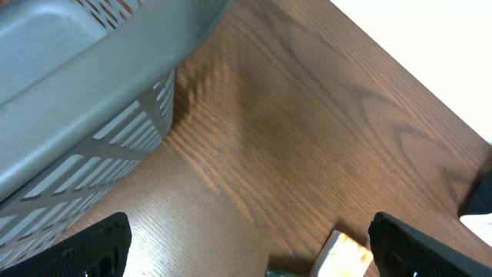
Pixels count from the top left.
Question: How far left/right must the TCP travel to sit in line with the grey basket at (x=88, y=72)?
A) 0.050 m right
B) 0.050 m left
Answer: B

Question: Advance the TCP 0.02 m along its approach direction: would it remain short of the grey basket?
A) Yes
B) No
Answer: B

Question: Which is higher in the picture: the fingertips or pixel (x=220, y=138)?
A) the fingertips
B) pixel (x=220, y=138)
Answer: B

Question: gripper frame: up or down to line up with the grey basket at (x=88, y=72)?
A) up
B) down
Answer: A

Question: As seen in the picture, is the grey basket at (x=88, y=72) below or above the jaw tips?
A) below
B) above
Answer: B

